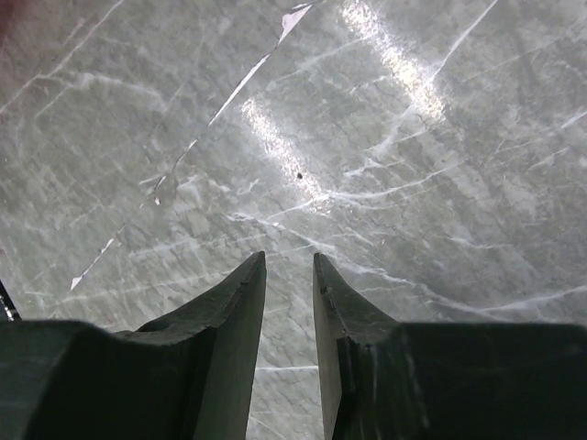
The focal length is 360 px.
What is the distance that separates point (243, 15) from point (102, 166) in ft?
0.565

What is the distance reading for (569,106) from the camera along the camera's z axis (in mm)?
162

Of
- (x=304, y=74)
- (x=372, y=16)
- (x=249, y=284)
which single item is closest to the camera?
(x=249, y=284)

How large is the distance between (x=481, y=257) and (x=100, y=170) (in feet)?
0.962

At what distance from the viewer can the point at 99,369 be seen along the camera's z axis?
3.7cm

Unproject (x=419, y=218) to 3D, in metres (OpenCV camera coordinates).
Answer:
(0.065, 0.000, 0.197)

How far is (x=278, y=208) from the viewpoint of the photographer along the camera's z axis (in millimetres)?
234

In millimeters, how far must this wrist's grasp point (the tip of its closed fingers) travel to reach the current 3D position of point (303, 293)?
91

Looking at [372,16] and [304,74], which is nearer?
[372,16]

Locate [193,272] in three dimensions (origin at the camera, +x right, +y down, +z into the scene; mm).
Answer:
(-80, 41, 273)

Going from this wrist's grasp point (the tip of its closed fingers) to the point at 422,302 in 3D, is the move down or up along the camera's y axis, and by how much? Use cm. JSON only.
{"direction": "down", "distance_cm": 2.9}

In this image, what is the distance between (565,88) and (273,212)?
0.543 feet

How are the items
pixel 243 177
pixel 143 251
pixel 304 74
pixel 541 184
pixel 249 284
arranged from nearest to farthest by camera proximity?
pixel 249 284 → pixel 541 184 → pixel 304 74 → pixel 243 177 → pixel 143 251

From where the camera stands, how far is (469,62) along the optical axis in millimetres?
177

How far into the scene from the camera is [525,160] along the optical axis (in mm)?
173

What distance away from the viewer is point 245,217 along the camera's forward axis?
246 millimetres

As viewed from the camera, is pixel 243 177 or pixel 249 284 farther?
pixel 243 177

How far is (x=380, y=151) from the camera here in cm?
20.1

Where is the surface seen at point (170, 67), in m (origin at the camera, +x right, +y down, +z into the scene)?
(-0.093, -0.107, 0.255)

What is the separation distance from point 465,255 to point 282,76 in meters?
0.147

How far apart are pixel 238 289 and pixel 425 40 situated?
0.526ft

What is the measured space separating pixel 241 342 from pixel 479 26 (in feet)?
0.589

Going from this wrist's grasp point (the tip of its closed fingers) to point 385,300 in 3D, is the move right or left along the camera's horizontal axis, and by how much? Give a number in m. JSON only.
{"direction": "right", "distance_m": 0.055}

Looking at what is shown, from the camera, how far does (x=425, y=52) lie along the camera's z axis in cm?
18.4

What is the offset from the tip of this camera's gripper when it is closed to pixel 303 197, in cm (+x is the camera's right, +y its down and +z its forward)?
(0.7, -3.1, 7.6)

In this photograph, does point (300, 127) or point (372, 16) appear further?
point (300, 127)

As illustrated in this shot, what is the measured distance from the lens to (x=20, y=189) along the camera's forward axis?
35.7cm
